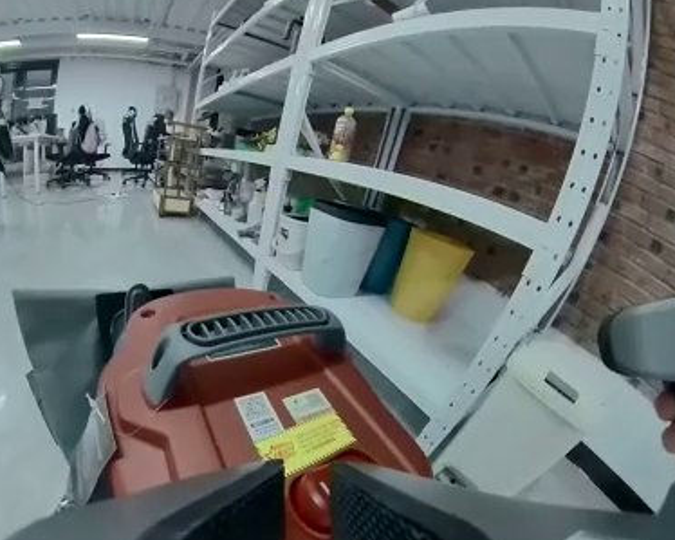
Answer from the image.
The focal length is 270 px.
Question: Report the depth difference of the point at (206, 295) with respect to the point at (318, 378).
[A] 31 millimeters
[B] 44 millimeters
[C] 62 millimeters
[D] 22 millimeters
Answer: B

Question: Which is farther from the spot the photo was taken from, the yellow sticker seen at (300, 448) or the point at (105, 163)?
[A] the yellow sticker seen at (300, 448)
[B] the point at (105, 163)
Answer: B

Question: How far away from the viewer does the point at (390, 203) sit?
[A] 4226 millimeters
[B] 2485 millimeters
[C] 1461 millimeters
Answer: C

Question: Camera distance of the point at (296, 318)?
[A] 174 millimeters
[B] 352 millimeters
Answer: A

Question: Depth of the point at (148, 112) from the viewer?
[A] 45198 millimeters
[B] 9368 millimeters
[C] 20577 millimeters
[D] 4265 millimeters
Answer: D

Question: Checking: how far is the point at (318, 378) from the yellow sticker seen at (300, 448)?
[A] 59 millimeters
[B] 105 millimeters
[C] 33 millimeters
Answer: A

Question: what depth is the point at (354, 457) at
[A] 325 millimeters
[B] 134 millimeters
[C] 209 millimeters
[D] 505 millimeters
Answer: B

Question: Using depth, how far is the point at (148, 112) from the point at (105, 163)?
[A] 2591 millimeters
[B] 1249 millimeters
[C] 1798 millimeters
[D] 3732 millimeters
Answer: B

